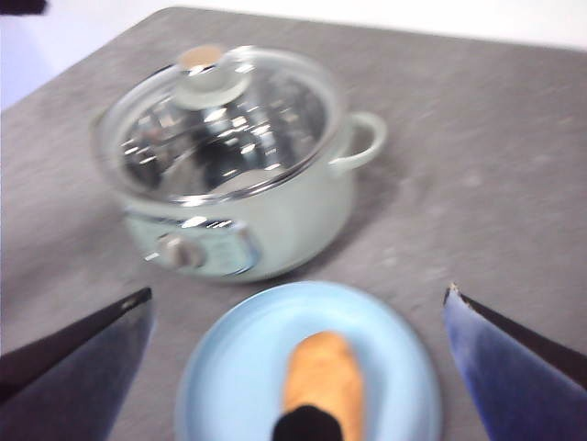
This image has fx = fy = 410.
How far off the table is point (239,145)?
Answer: 4.5 cm.
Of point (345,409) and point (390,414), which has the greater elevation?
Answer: Point (345,409).
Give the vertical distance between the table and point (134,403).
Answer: 0.0 cm.
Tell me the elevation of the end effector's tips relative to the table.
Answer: 23.9 cm.
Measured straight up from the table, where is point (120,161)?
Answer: 12.3 cm.
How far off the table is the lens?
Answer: 35.6 cm.
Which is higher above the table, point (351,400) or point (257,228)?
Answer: Point (257,228).
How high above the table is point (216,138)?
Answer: 5.8 cm.
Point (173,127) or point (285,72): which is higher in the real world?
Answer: Point (285,72).
